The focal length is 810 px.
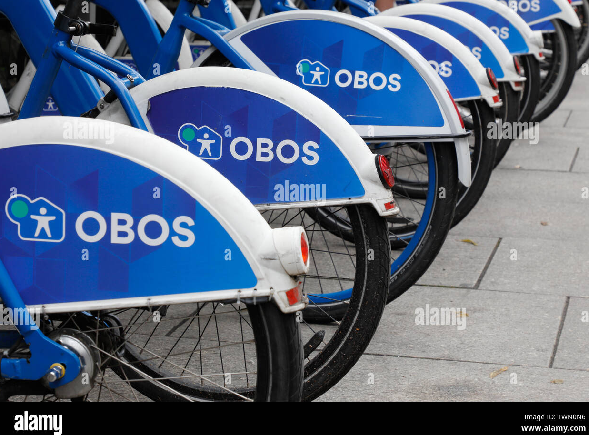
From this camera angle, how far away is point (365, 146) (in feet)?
9.12

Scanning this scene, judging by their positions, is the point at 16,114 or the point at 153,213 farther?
the point at 16,114

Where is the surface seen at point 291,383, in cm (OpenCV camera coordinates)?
(-1, 42, 205)

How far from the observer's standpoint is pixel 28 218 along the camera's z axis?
79.5 inches

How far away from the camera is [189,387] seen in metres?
2.67

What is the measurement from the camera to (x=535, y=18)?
6495 millimetres

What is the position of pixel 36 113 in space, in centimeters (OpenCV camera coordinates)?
(-93, -37, 291)

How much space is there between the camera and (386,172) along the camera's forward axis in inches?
108

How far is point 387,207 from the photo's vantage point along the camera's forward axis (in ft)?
8.98

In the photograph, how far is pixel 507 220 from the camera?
5.01 metres

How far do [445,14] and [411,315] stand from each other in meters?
1.93

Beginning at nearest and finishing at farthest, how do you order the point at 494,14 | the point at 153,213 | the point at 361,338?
1. the point at 153,213
2. the point at 361,338
3. the point at 494,14

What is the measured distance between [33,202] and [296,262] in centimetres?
68

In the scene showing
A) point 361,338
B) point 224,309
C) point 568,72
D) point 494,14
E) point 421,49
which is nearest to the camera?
point 361,338

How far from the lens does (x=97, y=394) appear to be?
268cm

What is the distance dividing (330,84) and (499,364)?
1.39 meters

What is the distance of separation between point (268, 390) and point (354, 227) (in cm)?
88

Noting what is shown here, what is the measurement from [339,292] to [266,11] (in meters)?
1.87

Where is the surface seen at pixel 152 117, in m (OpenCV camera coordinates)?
(-0.52, -0.36, 2.93)

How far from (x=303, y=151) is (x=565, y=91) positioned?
4.98 meters

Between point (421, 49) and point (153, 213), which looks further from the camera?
point (421, 49)

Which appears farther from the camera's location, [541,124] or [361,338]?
[541,124]
